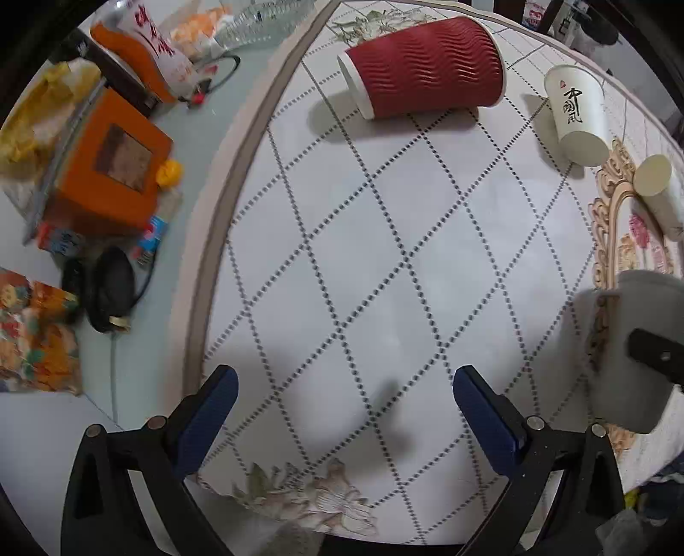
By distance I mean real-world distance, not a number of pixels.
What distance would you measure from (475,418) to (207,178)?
0.824ft

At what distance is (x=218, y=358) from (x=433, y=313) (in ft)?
0.507

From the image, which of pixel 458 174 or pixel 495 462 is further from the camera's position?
pixel 458 174

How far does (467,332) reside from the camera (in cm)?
15.4

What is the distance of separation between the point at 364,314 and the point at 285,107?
0.642 feet

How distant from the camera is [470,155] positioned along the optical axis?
166mm

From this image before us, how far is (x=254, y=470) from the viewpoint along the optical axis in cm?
16.1

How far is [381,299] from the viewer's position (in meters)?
0.164

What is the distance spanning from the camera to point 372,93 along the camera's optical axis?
13.7cm

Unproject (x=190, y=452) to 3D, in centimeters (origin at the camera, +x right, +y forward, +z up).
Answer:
(-4.9, 6.2, -5.2)

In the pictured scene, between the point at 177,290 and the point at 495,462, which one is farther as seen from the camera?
the point at 177,290

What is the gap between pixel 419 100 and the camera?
0.467 feet

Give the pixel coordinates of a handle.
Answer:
[601,334]

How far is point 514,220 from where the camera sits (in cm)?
15.7

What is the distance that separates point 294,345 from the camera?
168 millimetres

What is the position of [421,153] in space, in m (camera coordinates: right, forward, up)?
(0.058, 0.171, 0.102)

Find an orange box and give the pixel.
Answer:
(111,167)

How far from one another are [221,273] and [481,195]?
0.199 m

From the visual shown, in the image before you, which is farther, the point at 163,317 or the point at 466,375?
the point at 163,317
